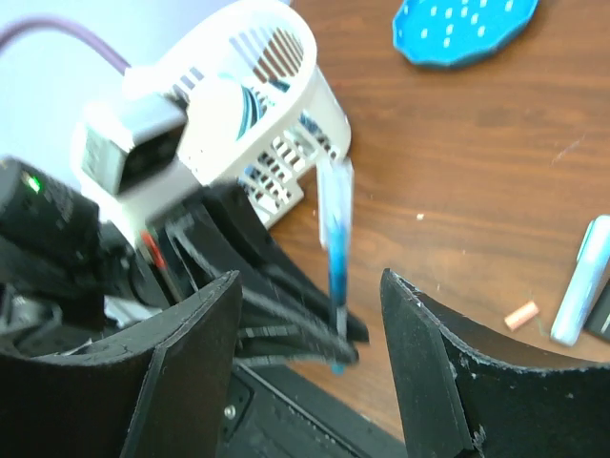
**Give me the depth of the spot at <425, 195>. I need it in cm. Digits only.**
44.9

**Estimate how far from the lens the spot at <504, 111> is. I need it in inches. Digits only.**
17.2

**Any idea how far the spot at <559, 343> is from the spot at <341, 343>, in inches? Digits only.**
9.3

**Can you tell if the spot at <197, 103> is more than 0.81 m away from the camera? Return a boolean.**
false

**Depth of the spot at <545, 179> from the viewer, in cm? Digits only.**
38.4

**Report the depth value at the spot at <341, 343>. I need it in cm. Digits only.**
20.6

